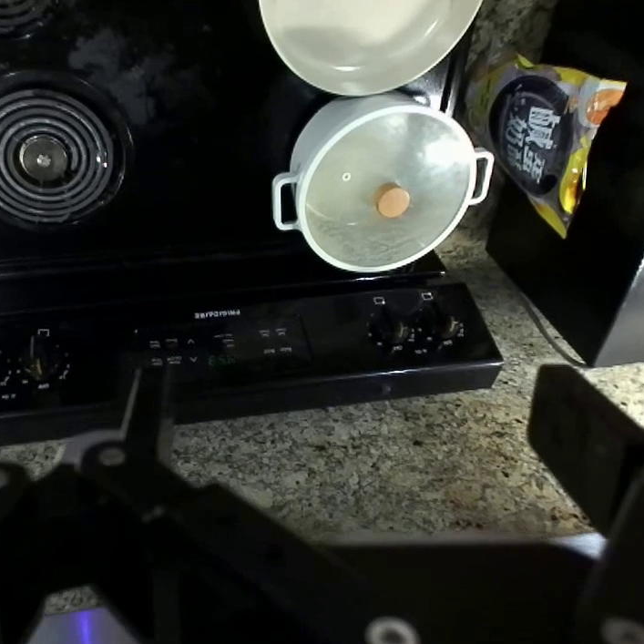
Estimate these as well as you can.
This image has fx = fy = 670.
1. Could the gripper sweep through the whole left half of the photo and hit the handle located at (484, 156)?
no
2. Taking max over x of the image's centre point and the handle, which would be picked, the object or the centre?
the object
